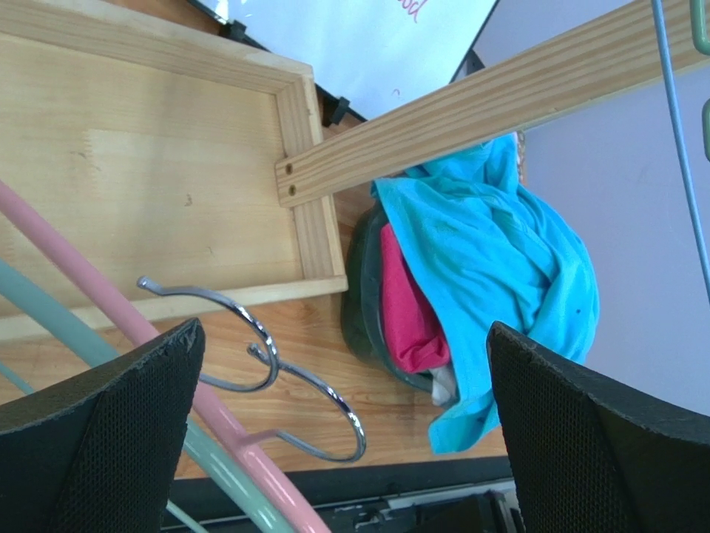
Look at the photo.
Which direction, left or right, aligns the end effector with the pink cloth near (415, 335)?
Going by the photo, right.

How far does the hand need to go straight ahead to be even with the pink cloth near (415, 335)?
About 7 in along the axis.

